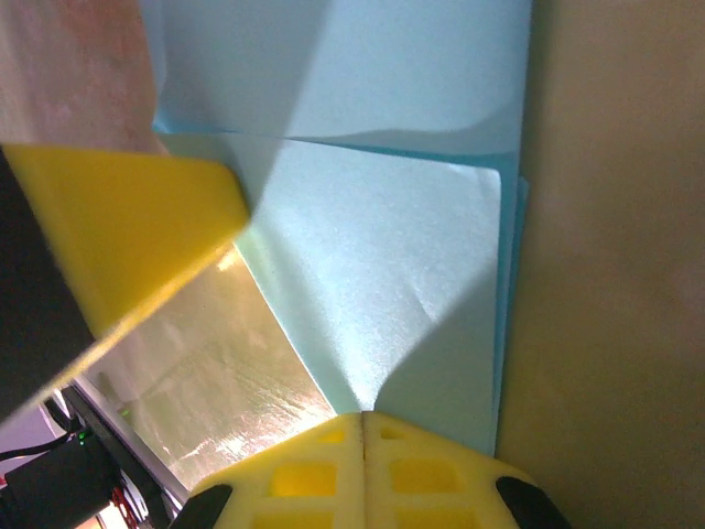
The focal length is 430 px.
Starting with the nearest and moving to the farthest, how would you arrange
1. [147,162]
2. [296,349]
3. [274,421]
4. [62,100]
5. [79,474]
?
[147,162]
[296,349]
[274,421]
[62,100]
[79,474]

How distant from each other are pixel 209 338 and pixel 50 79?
4.86 inches

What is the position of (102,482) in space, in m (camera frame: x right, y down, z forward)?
(-0.194, 0.167, 0.326)

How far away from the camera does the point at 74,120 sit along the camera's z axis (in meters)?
0.163

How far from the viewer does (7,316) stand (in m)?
0.071

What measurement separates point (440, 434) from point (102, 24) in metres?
0.139

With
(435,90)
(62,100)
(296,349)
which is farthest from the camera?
(62,100)

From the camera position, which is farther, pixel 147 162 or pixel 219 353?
pixel 219 353

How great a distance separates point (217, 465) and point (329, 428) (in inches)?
4.80

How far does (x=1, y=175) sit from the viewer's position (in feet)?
0.221

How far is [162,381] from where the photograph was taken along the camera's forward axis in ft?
0.637

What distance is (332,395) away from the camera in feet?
0.331

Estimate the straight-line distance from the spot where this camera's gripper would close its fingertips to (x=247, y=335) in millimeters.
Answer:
46

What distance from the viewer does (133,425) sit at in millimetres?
272

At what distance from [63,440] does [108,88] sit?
0.362m

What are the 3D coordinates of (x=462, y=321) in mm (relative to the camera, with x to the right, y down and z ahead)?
(17, 9, 68)

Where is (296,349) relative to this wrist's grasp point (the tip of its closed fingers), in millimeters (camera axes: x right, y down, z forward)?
(-16, -16, 12)

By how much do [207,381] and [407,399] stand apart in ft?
0.316

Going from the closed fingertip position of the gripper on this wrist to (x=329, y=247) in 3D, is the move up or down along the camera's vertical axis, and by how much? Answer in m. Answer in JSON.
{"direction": "up", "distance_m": 0.040}

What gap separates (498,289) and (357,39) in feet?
0.140

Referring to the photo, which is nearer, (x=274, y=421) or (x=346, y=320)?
(x=346, y=320)

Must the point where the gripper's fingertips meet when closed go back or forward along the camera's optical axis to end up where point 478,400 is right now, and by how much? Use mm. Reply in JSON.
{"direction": "back", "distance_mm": 22}

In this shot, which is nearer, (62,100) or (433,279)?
(433,279)

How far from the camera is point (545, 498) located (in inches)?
2.31

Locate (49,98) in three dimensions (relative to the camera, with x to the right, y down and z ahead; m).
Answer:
(-0.126, -0.069, 0.175)

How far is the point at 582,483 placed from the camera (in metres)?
0.063

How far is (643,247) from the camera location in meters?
0.048
